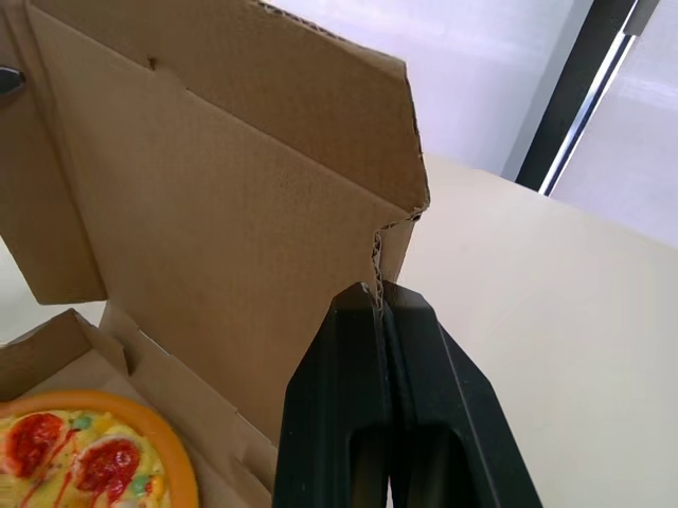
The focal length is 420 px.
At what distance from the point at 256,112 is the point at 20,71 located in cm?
13.5

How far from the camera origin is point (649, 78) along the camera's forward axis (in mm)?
551

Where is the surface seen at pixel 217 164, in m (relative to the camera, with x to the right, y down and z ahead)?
(-0.039, -0.029, 0.133)

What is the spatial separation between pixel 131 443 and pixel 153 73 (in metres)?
0.178

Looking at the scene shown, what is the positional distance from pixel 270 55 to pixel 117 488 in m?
0.204

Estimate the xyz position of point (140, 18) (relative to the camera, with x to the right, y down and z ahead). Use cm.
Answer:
(-5.7, -6.8, 11.8)

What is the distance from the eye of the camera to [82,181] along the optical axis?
201 mm

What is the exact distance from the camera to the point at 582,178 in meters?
0.671

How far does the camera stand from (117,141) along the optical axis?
16.5 centimetres

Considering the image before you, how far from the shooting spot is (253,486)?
21.1cm

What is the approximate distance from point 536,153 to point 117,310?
25.91 inches

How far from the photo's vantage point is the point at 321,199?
11.1 centimetres

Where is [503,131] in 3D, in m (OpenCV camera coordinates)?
(0.280, -0.210, 0.700)

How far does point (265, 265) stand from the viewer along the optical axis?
14.3 cm

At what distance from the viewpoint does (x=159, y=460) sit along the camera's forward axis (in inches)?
8.13

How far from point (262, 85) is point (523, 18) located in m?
0.650

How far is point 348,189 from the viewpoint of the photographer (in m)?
0.103

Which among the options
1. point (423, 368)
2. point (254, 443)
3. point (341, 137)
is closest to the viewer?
point (423, 368)

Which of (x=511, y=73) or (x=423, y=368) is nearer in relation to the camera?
(x=423, y=368)

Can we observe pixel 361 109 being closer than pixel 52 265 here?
Yes

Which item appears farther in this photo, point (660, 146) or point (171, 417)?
point (660, 146)

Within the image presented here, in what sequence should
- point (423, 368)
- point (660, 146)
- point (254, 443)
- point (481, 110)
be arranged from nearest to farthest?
point (423, 368)
point (254, 443)
point (660, 146)
point (481, 110)

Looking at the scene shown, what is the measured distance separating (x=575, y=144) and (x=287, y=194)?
0.677 m
